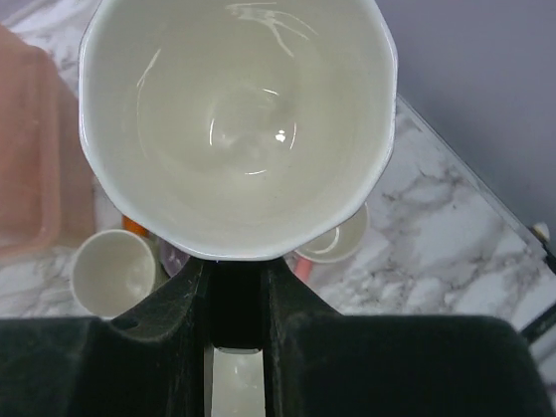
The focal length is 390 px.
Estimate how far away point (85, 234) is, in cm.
43.1
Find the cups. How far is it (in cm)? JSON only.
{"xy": [115, 274], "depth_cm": 38.6}
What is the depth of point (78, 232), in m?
0.41
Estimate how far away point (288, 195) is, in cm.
12.2
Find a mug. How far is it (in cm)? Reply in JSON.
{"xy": [238, 106], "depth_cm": 12.7}
